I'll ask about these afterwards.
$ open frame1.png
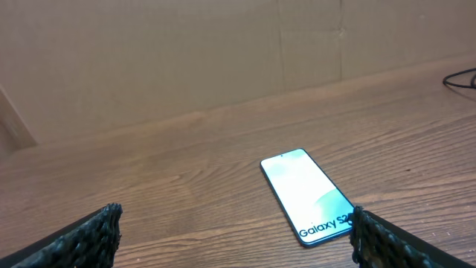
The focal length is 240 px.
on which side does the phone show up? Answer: right
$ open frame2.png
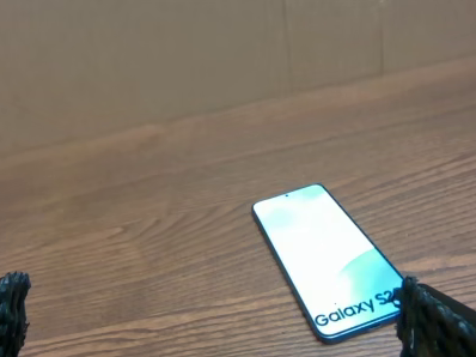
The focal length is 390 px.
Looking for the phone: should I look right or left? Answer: right
